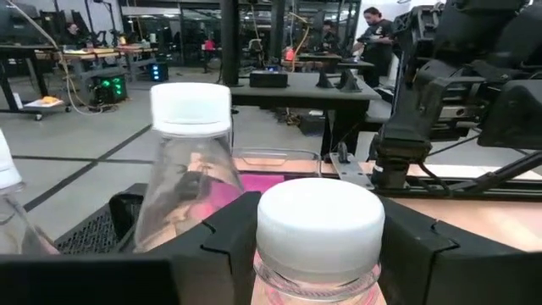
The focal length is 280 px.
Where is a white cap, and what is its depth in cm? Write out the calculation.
Location: (320, 214)
Opposite edges: (257, 227), (381, 234)
Size in the image = √((381 - 257)² + (234 - 227)²) = 124 px
Real size ≈ 3.6 cm
Distance from the camera = focal length · real size / size in the image = 280 · 3.6 / 124 = 8.1 cm
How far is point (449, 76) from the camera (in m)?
0.18
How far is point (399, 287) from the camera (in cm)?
7.3
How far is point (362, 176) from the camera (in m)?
0.48
